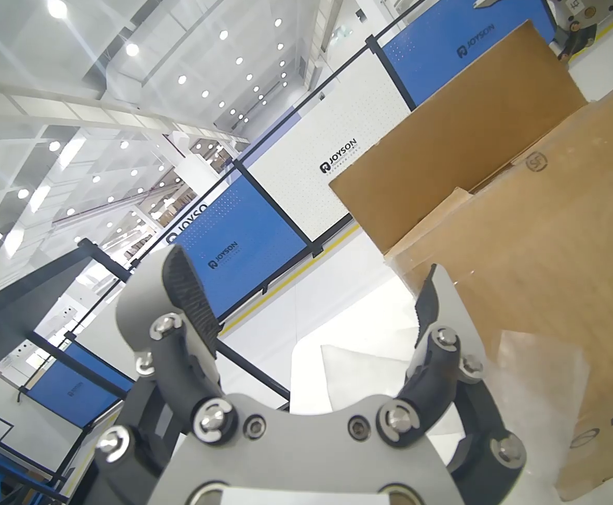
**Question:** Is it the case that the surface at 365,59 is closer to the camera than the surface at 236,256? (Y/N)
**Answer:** Y

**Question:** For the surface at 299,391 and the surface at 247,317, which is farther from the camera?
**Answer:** the surface at 247,317

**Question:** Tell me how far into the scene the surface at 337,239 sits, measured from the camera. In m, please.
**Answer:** ~2.47 m

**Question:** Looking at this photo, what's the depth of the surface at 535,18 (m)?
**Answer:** ~1.77 m

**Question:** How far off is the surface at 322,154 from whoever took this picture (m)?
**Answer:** ~2.17 m

